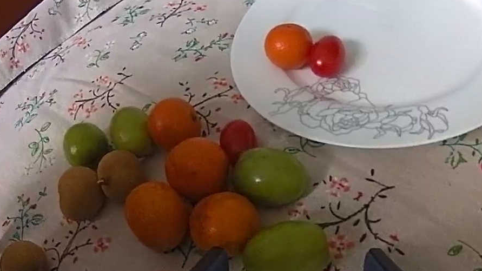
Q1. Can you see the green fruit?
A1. yes

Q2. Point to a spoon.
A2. not found

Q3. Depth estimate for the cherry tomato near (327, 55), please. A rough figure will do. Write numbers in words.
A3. nine inches

